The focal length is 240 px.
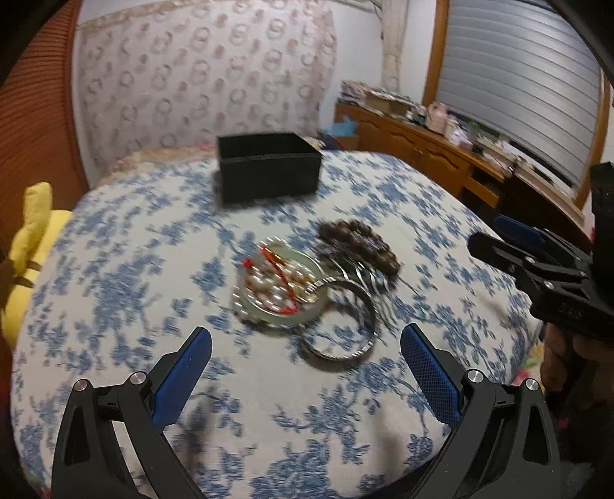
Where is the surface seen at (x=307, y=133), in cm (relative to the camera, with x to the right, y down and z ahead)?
(1.2, -126.3, 209.5)

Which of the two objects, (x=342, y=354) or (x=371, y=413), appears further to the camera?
(x=342, y=354)

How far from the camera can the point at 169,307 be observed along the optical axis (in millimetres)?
162

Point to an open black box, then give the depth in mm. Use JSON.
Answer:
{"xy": [268, 164], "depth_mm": 256}

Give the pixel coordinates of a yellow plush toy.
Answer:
[30, 238]

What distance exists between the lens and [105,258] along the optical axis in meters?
0.187

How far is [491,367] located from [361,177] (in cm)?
33.7

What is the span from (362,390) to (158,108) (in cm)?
221.7

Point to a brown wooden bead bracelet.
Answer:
(363, 245)

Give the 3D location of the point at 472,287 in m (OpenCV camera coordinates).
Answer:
(0.184, 0.029, 0.214)

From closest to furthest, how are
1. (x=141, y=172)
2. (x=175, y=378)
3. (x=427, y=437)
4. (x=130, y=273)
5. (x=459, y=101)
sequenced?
1. (x=175, y=378)
2. (x=427, y=437)
3. (x=130, y=273)
4. (x=141, y=172)
5. (x=459, y=101)

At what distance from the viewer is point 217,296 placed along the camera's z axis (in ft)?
0.582

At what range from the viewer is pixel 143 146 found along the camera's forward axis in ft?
4.928

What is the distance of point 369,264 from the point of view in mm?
193

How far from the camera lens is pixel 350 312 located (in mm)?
180

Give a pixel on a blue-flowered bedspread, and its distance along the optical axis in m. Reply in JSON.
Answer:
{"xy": [114, 276], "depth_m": 0.173}

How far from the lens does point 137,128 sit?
136.9cm

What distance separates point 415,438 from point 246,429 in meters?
0.106

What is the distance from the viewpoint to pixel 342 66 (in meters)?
1.707

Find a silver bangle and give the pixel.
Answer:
[340,326]

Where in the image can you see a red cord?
(276,286)

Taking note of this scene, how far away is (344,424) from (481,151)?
72.80 inches

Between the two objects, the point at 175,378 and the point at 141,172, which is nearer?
the point at 175,378
